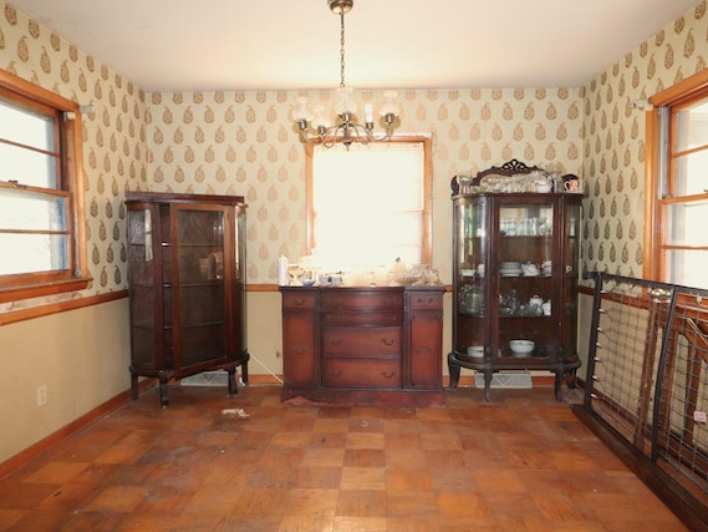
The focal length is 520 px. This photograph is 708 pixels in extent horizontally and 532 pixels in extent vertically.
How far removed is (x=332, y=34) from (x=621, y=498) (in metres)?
3.22

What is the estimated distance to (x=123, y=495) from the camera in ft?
8.92

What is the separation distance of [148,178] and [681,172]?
169 inches

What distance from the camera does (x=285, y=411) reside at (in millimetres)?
3987

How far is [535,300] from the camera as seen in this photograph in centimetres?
425

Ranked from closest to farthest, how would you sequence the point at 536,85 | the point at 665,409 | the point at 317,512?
the point at 317,512, the point at 665,409, the point at 536,85

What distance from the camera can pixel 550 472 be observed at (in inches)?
115

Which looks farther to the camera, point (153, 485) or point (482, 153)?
point (482, 153)

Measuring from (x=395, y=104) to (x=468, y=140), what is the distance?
6.68 feet

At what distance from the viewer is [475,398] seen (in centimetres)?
429

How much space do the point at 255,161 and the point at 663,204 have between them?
3.31 meters

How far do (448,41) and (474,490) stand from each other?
2.85 metres

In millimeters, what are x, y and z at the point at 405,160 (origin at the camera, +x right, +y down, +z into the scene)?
(466, -964, 4688)

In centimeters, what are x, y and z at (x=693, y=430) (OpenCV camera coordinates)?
(182, 88, 273)

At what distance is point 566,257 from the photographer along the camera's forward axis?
4133 millimetres

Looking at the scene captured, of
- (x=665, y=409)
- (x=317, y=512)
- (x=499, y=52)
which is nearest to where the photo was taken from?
(x=317, y=512)

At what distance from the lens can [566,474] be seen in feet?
9.50

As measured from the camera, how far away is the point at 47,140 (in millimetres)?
3511

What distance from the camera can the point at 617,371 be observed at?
12.7 ft

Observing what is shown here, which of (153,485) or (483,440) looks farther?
(483,440)

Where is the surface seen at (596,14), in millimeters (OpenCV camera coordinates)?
(1480, -1533, 3116)

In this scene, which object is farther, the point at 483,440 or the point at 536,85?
the point at 536,85

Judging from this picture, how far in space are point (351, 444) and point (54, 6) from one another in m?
3.19
